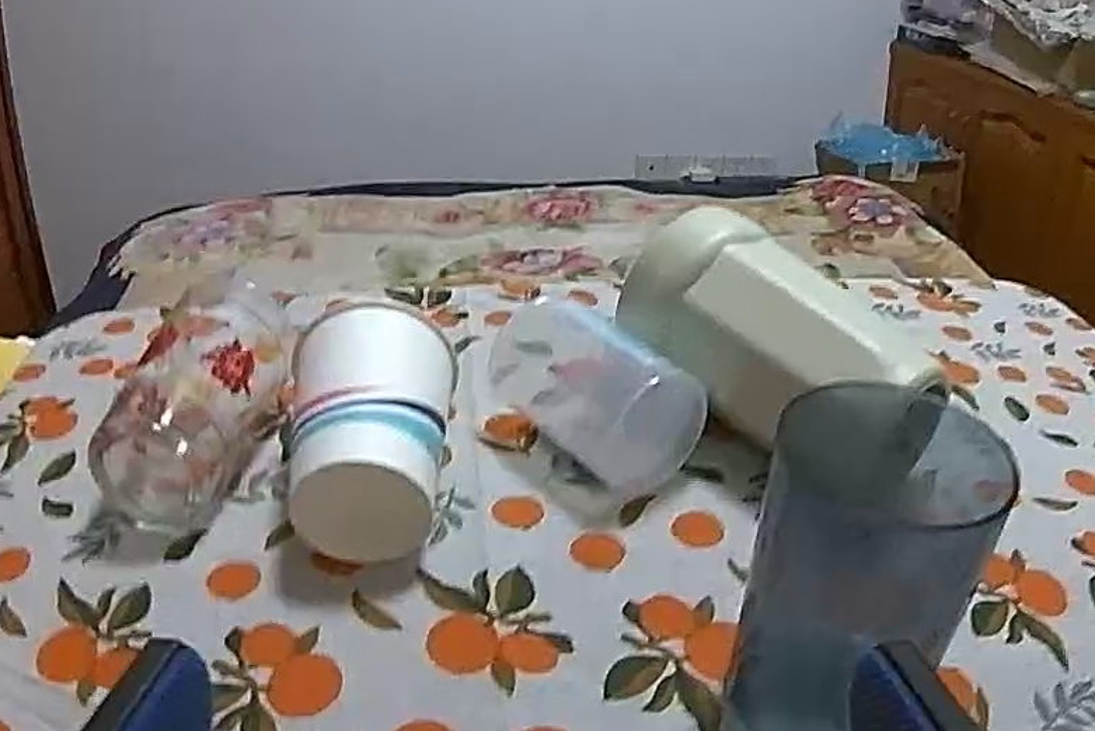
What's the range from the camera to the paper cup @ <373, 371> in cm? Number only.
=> 31.4
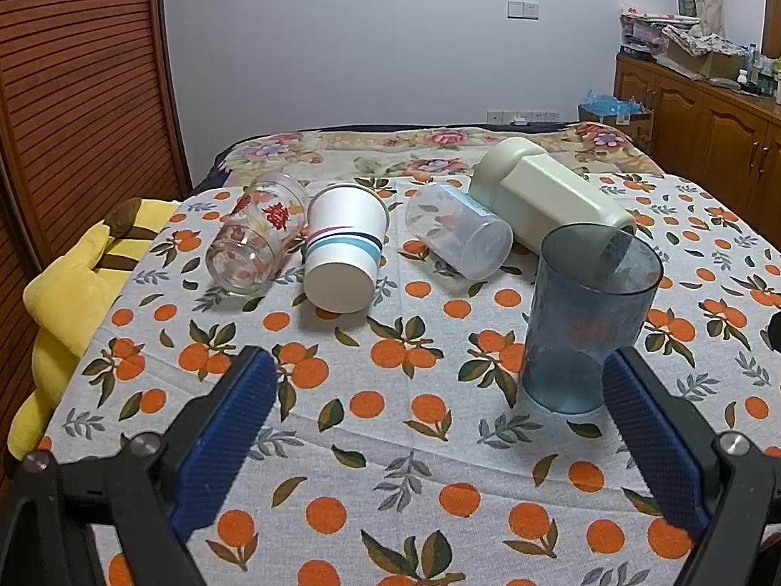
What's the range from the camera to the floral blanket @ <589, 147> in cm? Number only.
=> 141.5
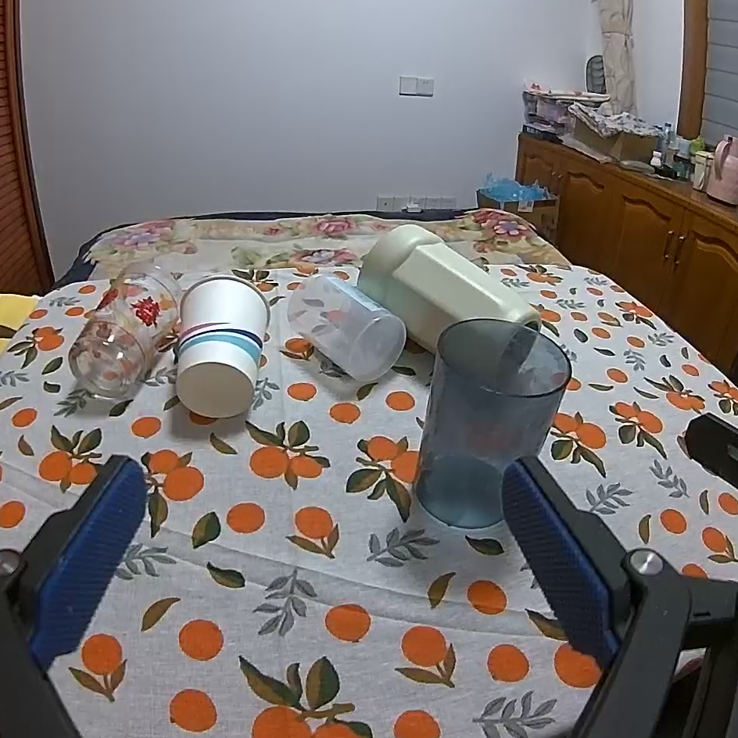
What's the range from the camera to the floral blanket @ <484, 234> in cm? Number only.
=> 142.7
